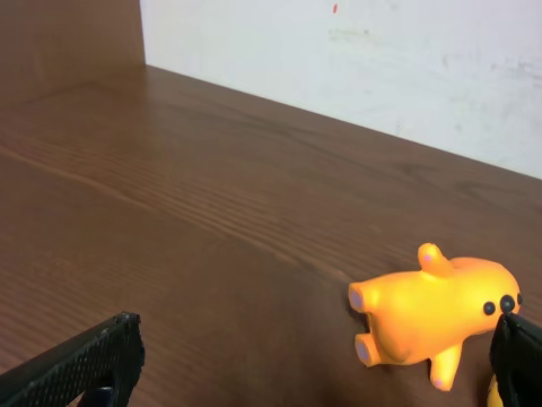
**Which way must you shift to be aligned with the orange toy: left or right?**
Going by the photo, right.

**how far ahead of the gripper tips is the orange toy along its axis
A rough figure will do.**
It's 0.12 m.

